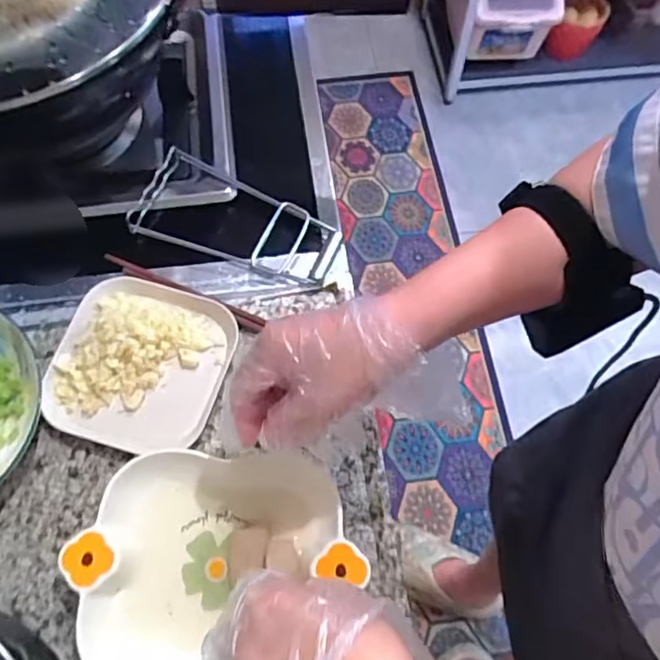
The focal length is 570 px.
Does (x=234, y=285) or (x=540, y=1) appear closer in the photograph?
(x=234, y=285)

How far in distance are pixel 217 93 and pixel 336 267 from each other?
0.232 meters

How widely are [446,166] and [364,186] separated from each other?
267mm

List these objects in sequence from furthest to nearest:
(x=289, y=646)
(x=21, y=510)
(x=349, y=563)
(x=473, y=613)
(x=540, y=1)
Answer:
(x=540, y=1)
(x=473, y=613)
(x=21, y=510)
(x=349, y=563)
(x=289, y=646)

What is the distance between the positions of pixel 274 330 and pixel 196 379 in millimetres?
165

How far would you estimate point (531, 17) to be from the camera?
1455mm

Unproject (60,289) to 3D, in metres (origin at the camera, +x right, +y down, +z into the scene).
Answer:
(-0.235, -0.035, 0.498)

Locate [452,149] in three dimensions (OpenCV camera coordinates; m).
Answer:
(0.357, -0.527, 1.674)

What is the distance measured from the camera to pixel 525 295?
0.322m

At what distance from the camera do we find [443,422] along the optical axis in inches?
50.68

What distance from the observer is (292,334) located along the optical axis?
32.0 centimetres

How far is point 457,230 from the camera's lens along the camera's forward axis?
58.72 inches

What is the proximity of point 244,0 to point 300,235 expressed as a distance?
192 millimetres

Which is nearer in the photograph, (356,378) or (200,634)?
(356,378)

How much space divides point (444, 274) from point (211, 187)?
30.2 cm

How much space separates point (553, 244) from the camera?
0.310 m

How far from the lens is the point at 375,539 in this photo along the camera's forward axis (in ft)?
1.374

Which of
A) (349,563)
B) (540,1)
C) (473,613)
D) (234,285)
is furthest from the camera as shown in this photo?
(540,1)

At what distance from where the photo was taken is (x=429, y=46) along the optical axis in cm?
176.0

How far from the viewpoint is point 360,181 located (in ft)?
5.121

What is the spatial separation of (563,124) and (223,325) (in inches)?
59.81

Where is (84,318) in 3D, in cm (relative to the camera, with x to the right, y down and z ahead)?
(-20.5, -0.9, 47.5)

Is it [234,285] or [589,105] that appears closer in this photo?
[234,285]
